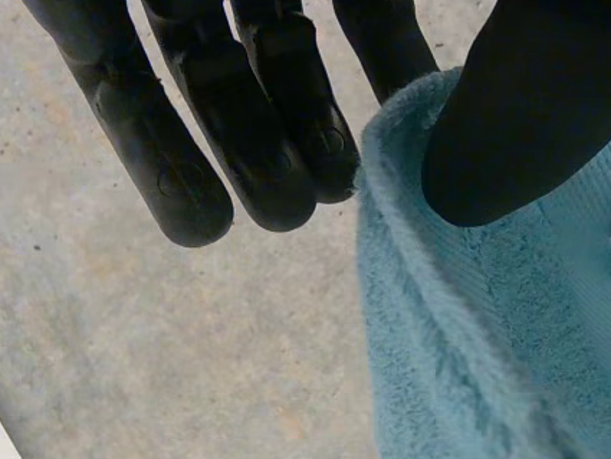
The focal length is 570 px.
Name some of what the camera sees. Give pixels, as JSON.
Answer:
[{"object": "cloth", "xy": [559, 363]}]

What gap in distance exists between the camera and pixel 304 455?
0.62 m

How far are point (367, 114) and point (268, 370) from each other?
1.035 ft

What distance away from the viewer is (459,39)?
67.4cm

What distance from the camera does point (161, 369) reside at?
2.067ft

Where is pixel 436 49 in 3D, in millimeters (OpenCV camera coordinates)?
(158, -217, 672)

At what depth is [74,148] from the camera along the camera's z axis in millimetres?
661

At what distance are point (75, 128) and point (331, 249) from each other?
0.32m

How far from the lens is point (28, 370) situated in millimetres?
631

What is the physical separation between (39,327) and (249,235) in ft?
0.82

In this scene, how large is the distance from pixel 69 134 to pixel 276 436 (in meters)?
0.41

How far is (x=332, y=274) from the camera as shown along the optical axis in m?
0.64

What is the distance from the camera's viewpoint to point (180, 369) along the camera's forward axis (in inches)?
24.80

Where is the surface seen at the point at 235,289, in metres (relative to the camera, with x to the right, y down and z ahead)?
(-0.078, 0.068, 0.640)

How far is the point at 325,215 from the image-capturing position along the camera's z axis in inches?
25.57
